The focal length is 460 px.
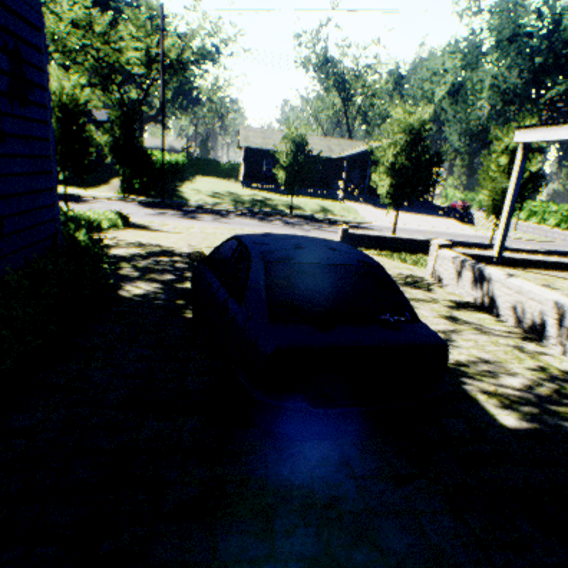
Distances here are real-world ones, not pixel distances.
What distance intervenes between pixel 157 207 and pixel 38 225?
26132mm

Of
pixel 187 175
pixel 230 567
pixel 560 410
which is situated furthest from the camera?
pixel 187 175

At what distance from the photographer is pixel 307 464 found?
12.5 ft

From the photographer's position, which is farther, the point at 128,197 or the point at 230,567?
the point at 128,197

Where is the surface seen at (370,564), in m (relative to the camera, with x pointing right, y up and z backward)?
(0.57, -1.85, -2.78)

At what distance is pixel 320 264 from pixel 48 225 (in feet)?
16.4

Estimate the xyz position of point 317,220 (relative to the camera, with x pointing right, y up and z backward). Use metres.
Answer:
(2.64, 4.63, -35.44)

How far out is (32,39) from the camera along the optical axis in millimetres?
6910

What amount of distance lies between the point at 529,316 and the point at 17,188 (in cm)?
839

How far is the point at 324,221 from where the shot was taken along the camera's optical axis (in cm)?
3523

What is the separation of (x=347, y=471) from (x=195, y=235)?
17.3 meters

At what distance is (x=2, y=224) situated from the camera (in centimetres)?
595

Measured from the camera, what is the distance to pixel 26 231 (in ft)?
21.8

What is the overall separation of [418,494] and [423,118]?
949 inches

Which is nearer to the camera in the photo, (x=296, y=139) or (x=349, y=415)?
(x=349, y=415)

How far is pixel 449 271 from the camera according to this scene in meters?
11.5

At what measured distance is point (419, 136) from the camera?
2486 centimetres

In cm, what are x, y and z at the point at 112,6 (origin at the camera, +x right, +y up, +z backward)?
(-2826, 4557, -8565)

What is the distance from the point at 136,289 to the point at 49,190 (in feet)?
6.97

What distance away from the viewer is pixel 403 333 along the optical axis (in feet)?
12.7

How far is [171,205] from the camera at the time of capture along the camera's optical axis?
1344 inches

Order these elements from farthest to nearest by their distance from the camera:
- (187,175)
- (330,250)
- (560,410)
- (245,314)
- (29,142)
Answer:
(187,175), (29,142), (560,410), (330,250), (245,314)

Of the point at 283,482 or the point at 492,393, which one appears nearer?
the point at 283,482
